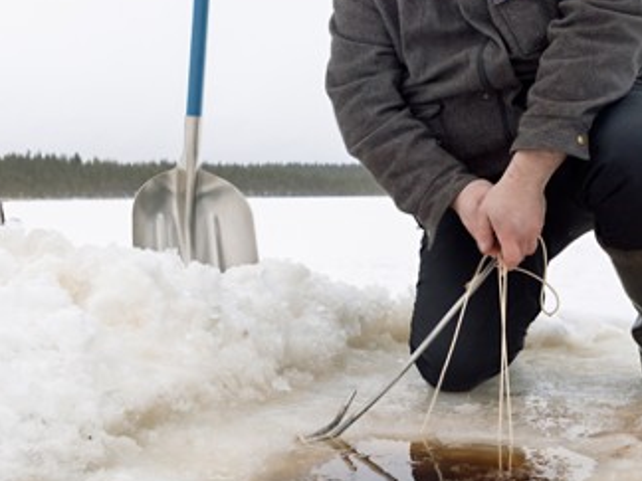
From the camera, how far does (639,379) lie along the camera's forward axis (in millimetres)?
3094

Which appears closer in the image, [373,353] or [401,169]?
[401,169]

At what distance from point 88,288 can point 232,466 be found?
34.8 inches

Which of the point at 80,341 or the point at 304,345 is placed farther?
the point at 304,345

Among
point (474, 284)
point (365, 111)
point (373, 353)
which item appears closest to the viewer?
point (474, 284)

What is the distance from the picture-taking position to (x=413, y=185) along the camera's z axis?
2.69 m

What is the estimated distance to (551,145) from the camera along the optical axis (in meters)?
2.43

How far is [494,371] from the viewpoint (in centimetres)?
304

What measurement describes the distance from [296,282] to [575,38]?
134cm

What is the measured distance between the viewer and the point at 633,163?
254 centimetres

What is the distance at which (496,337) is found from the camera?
2.98m

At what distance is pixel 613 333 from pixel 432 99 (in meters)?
1.42

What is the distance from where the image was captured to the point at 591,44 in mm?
2477

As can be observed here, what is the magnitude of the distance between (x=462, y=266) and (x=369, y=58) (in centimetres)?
64

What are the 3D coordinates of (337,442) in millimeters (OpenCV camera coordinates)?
(37, 472, 2487)

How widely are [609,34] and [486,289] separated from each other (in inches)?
32.9

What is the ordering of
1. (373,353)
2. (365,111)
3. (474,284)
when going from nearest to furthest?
(474,284) < (365,111) < (373,353)

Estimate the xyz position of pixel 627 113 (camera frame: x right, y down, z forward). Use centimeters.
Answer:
(75, -31, 259)

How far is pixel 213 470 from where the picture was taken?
2230 millimetres

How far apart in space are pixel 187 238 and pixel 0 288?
130 centimetres

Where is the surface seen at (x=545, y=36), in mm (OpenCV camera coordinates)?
(560, -510, 2604)

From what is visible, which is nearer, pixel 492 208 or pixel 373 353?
pixel 492 208

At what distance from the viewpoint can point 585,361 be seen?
11.1 ft
